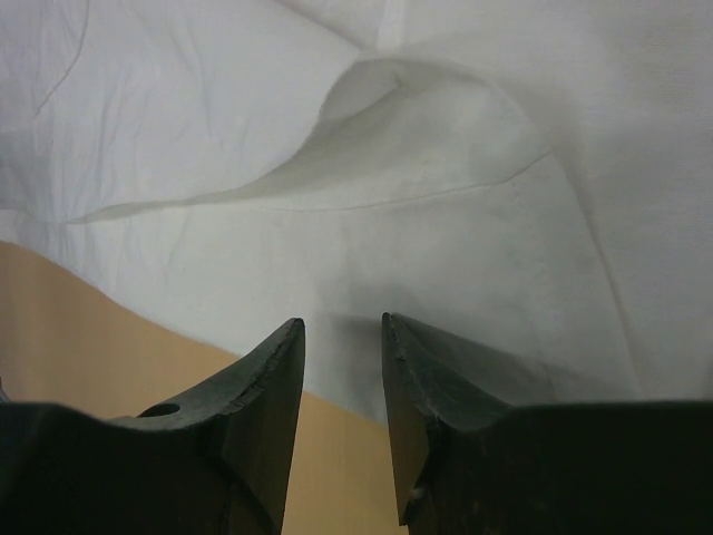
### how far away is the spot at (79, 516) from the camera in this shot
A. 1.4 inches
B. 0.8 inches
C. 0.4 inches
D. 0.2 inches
A

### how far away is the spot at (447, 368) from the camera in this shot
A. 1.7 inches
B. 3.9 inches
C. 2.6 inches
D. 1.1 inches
B

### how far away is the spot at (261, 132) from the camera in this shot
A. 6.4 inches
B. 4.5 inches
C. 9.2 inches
A

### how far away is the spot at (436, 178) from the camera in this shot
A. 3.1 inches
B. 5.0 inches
B

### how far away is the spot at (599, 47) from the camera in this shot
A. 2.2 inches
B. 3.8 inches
B

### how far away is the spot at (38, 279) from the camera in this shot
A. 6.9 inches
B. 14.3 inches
B

